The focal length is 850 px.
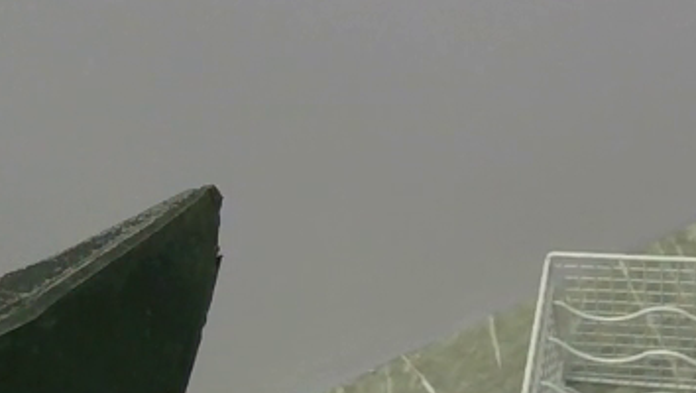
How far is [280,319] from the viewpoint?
76.1cm

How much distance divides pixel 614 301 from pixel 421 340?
20.8 centimetres

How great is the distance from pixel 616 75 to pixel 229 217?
357 mm

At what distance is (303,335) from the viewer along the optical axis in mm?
778

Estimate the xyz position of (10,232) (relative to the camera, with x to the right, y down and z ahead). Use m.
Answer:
(-0.231, 0.023, 0.647)

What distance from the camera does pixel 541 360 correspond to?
62.7cm

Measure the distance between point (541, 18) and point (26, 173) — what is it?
1.321 ft

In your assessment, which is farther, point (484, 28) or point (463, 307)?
point (463, 307)

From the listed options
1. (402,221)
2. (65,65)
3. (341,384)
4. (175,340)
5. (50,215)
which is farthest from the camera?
(341,384)

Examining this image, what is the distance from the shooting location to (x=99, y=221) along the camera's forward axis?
2.175 feet

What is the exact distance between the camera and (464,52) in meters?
0.678

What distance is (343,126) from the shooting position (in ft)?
2.236

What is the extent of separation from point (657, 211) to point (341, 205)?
1.138 feet

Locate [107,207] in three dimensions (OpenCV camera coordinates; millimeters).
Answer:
(-170, 6, 659)

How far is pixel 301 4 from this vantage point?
2.029 feet

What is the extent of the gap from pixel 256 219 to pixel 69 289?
59.7 cm

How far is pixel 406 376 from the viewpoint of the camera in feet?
2.626

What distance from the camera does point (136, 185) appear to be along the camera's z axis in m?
0.657

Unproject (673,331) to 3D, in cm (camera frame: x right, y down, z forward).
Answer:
(27.9, 11.7, 70.7)

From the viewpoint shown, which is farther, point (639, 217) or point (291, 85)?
point (639, 217)

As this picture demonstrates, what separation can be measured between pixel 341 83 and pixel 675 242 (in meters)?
0.416

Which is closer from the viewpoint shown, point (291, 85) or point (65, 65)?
point (65, 65)

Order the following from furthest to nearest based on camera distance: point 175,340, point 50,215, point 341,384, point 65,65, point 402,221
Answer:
point 341,384 → point 402,221 → point 50,215 → point 65,65 → point 175,340
